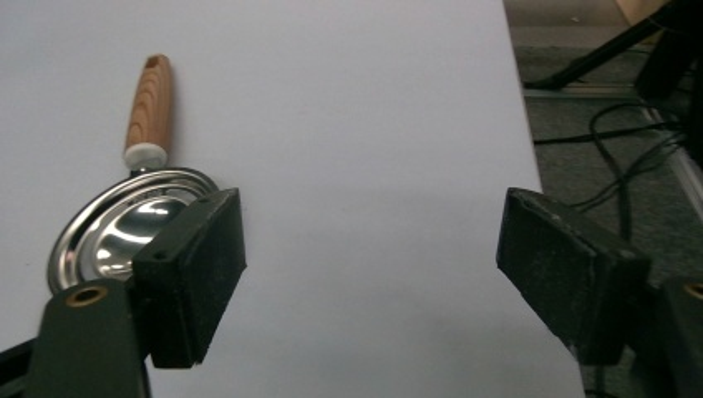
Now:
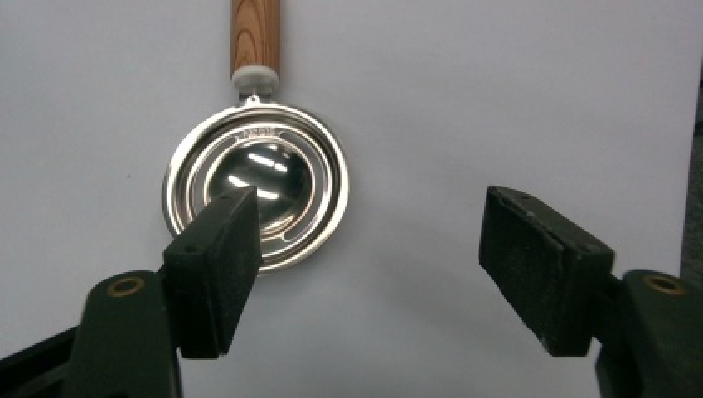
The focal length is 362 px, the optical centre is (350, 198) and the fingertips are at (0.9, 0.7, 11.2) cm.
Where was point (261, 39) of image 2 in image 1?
[149, 127]
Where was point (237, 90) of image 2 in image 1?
[129, 168]
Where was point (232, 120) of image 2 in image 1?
[123, 191]
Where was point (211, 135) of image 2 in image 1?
[103, 206]
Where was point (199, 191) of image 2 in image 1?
[89, 253]
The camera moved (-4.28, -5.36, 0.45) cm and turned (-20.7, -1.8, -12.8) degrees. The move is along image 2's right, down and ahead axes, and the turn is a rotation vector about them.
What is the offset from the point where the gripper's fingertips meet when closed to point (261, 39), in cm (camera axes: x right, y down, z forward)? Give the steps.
Same point in image 1: (149, 127)
Lens distortion: small
With the camera's turn undone = (149, 127) rotated by (20.7, 1.8, 12.8) degrees = (169, -75)
Parallax in y = -75 − 39 = -114 px
Pixels from centre = -75 − 198 = -273 px
Depth = (focal length × move down − pixels from centre × move ahead) / parallax = (362 × (-5.36) − (-273) × 0.45) / (-114) = (-1940.32 − (-122.85)) / (-114) = -1817.47 / (-114) = 15.9 cm
Right of the camera = (x − centre x) × depth / focal length = (261 − 350) × 15.9 / 362 = -3.9 cm
Down from the camera = (y − centre y) × depth / focal length = (39 − 198) × 15.9 / 362 = -7.0 cm
Offset = (right, down, depth) − fingertips = (-3.9, -7.0, 15.9) − (0.9, 0.7, 11.2) = (-4.8, -7.7, 4.7) cm
Between the fingers? no
